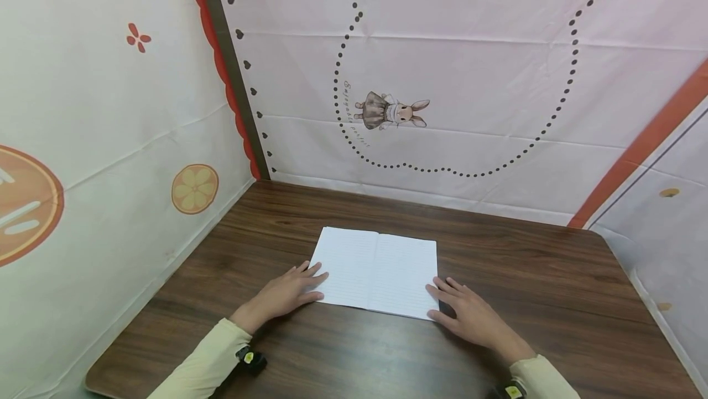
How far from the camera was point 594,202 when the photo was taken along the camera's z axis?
0.65 meters

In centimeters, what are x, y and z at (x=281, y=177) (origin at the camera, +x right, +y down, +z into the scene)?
(-24.5, -7.5, 81.9)

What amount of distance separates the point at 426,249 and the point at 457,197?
20.1 cm

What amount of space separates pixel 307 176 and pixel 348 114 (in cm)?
26.0

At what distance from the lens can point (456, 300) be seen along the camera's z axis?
48.7cm

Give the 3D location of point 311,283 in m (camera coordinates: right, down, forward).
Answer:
(-0.099, 0.191, 0.533)

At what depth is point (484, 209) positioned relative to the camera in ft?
2.36

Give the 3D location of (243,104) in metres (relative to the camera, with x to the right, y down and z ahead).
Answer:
(-0.291, -0.263, 0.657)

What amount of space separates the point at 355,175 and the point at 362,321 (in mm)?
418

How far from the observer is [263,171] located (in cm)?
80.9

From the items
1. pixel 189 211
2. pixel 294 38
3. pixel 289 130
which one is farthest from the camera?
pixel 289 130

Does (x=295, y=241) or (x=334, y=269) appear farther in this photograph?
(x=295, y=241)

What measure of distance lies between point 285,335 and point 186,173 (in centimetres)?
42.4

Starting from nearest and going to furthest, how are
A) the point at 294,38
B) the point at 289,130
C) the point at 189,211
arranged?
the point at 294,38 < the point at 189,211 < the point at 289,130

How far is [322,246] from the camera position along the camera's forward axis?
2.049 ft

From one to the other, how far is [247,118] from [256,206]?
26.4cm

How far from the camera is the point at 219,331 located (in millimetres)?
405

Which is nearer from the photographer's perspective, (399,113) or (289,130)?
(399,113)

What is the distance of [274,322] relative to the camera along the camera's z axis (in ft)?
1.63

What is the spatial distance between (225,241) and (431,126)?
1.918 ft

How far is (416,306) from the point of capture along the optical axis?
0.52 m

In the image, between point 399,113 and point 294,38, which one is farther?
point 399,113

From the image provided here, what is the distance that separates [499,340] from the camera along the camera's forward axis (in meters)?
0.41
